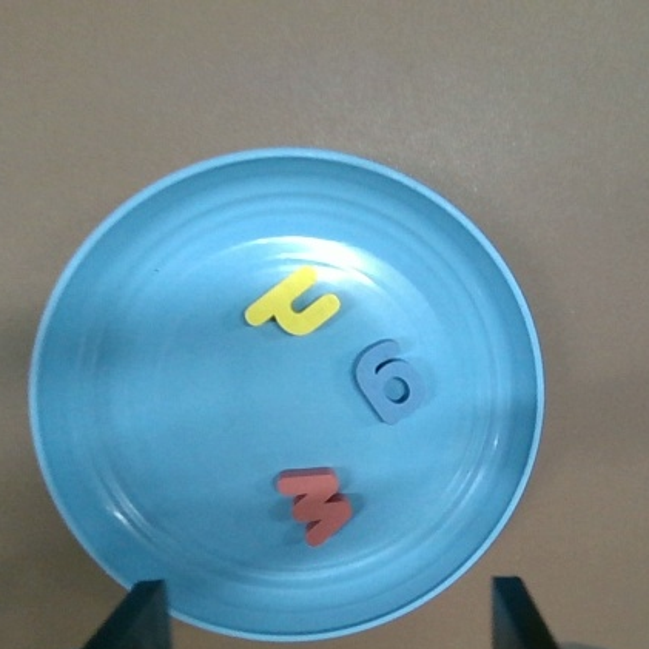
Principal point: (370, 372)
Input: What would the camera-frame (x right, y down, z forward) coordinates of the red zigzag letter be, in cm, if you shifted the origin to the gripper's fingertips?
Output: -1.0, -0.3, 9.1
